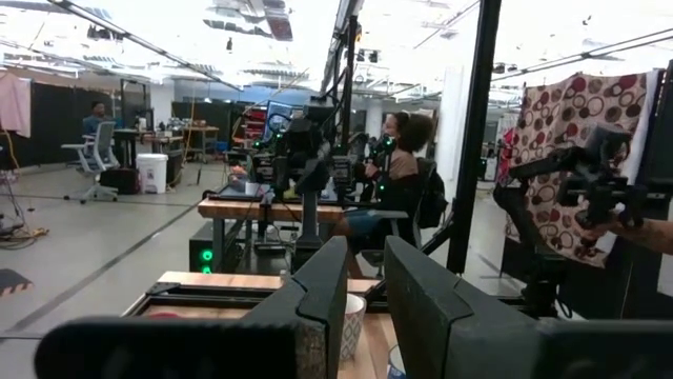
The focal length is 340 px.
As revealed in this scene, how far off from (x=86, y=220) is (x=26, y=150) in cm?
207.1

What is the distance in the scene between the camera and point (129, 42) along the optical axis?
507.7cm

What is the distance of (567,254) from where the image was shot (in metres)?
2.40

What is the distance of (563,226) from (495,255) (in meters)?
0.99

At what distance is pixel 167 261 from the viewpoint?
3.09 meters

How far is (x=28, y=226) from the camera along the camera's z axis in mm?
3619

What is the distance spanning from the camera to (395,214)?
6.981 feet

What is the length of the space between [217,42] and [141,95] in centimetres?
150.0

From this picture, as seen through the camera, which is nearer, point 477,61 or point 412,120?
point 477,61

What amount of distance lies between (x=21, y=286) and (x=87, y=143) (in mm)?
3102

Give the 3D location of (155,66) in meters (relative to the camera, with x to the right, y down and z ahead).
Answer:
(-2.845, -1.947, 5.230)

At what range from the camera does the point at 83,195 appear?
4.76 m

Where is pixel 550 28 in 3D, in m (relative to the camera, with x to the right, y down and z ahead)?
(2.579, -1.993, 4.103)

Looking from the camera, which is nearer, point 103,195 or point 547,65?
point 547,65

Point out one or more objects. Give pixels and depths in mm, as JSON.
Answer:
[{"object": "patterned mug", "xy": [352, 322], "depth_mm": 635}]

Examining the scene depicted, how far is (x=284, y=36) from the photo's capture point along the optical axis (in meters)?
4.78

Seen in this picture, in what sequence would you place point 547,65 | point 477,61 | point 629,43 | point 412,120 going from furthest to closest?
point 547,65, point 629,43, point 412,120, point 477,61

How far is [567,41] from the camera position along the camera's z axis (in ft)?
13.78
